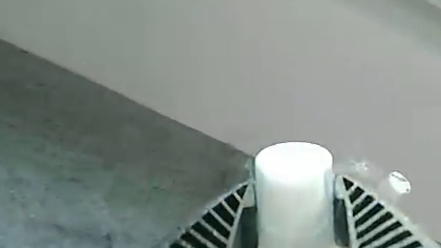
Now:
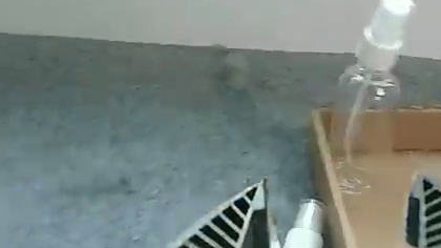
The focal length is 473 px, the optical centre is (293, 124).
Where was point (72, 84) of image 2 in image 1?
[93, 132]
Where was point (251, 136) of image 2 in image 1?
hidden
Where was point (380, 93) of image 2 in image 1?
hidden
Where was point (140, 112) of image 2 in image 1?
[142, 179]
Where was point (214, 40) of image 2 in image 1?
[226, 138]
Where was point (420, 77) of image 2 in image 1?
hidden
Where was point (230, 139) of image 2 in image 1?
hidden
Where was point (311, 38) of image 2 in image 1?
hidden
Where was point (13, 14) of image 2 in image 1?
[66, 53]
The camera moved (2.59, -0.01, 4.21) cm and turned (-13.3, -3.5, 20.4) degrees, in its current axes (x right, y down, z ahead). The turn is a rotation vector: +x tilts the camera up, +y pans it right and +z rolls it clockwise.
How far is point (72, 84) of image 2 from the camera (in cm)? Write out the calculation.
Match in image 1: (93, 132)
Lens distortion: small
Without the rotation = (93, 132) rotated by (13.3, 3.5, -20.4) degrees = (120, 88)
Parallax in x = 120 - 72 = 48 px
Pixels from centre = 120 - 293 = -173 px
Depth = (focal length * move right - pixels from centre * move ahead) / parallax = (473 * 2.59 - (-173) * 4.21) / 48 = (1225.07 - (-728.33)) / 48 = 1953.4 / 48 = 40.7 cm
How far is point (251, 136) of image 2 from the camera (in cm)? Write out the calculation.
Match in image 1: hidden, so can't triangulate
Depth by eye ~ 37.7 cm
